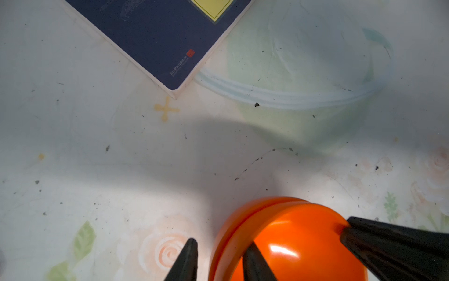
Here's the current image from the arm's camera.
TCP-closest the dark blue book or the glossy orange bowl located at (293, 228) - the glossy orange bowl
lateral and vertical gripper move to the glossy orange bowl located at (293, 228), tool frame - right: 2.5 inches, then down: 1.2 inches
